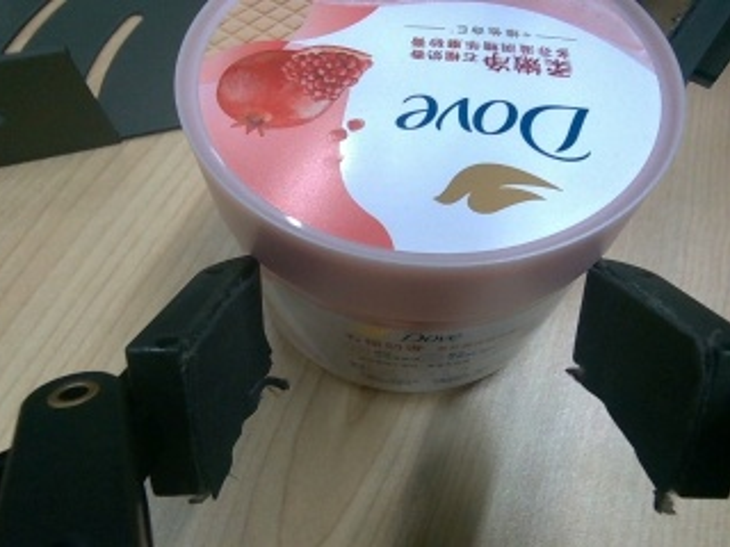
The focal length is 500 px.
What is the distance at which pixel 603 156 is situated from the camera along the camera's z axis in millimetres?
73

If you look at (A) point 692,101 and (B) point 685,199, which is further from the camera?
(A) point 692,101

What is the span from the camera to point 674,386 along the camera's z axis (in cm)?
6.7

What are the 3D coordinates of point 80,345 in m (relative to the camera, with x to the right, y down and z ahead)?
(-0.085, 0.022, 0.150)

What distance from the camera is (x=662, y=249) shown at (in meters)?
0.16

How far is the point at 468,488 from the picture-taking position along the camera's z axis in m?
0.13

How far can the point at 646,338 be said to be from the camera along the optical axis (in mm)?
72

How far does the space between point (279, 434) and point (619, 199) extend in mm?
105

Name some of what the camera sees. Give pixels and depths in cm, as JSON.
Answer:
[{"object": "tub", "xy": [430, 137], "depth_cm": 7.5}]

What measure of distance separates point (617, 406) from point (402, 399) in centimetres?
6.8

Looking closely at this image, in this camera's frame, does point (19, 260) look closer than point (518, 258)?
No

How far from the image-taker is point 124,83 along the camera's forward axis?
8.02 inches

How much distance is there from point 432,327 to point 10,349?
0.448 ft

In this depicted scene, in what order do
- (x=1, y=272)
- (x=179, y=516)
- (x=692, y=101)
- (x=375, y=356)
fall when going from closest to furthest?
(x=375, y=356) < (x=179, y=516) < (x=1, y=272) < (x=692, y=101)

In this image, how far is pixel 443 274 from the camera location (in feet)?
0.22

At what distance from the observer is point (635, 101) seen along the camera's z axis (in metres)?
0.08

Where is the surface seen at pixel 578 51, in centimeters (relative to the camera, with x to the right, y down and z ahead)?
(3.6, -3.8, 8.2)

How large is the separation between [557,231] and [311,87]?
0.04 meters
